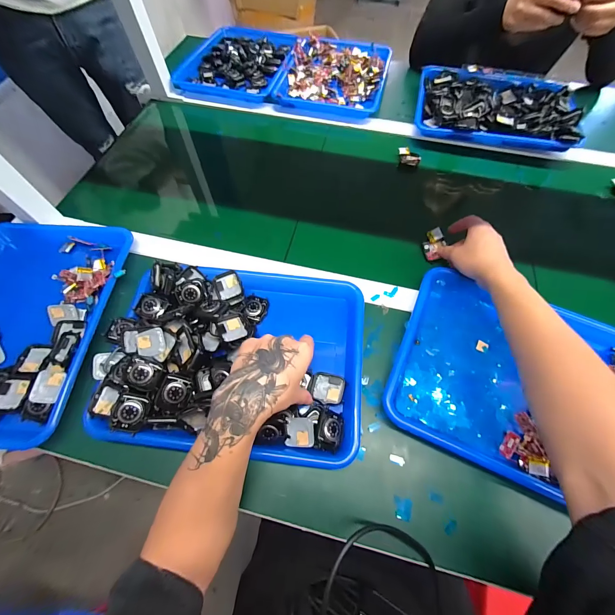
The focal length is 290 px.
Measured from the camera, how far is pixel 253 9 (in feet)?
4.810

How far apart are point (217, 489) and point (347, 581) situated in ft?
0.747

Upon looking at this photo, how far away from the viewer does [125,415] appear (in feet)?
1.105

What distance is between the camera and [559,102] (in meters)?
0.606

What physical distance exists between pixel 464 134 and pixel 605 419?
564 millimetres

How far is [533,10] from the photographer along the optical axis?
524 millimetres

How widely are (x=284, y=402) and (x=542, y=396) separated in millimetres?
260

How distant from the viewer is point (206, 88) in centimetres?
70.2

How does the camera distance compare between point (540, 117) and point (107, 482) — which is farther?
point (107, 482)

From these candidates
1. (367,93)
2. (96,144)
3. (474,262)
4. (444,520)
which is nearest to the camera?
(444,520)

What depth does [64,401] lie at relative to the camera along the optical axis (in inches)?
14.31

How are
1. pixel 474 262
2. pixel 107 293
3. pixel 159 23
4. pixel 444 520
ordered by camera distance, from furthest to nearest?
pixel 159 23, pixel 107 293, pixel 474 262, pixel 444 520

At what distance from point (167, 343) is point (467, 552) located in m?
0.417

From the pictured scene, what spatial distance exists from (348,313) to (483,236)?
21.2cm

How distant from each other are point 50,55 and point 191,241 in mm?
551

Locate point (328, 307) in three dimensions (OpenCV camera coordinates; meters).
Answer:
(0.032, 0.000, 0.449)

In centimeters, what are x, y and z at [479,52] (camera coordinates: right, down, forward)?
(44.4, -65.8, 75.6)

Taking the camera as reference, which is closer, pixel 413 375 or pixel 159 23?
pixel 413 375

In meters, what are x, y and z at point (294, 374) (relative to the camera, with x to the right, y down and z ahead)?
(-0.013, 0.070, 0.306)

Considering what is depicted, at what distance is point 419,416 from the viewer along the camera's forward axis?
0.374 meters

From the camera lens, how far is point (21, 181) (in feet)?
1.467

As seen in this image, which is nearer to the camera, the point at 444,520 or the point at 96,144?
the point at 444,520

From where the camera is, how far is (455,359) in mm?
408
